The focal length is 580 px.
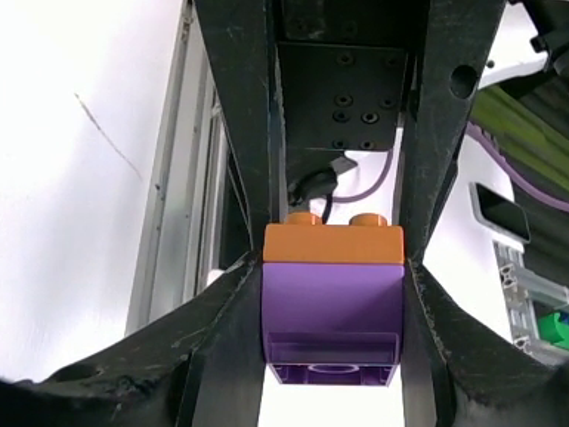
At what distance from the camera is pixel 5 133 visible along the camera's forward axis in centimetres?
50.6

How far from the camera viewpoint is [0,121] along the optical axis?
0.51 meters

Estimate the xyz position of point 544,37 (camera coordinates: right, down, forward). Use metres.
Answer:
(0.214, -0.145, 0.454)

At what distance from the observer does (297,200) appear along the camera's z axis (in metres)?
0.55

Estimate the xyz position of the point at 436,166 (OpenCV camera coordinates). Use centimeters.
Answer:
(4.2, -1.3, 15.7)

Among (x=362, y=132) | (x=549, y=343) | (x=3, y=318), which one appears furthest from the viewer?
(x=549, y=343)

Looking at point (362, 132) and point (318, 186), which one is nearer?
point (362, 132)

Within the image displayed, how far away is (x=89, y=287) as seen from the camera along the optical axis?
49.3 cm

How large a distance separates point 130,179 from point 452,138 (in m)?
0.45

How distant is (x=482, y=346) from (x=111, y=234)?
1.559ft

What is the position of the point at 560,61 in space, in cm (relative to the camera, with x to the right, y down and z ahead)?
(23.0, -12.7, 45.8)

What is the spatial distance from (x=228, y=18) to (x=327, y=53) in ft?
0.14

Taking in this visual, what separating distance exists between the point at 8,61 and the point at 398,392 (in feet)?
1.68

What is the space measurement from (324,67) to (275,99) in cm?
3.1

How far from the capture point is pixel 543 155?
3.40 m

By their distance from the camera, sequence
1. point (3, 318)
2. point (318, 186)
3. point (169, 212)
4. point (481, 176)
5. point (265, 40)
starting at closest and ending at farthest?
point (265, 40), point (3, 318), point (318, 186), point (169, 212), point (481, 176)

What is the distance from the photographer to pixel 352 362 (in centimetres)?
13.7

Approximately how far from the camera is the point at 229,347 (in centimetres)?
10.6

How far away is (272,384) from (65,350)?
0.614ft

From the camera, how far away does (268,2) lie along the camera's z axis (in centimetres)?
14.9

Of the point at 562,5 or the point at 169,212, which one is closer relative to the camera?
the point at 562,5

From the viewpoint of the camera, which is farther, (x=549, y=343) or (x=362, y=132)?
(x=549, y=343)

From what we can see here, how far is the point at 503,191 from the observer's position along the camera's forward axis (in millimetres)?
1001
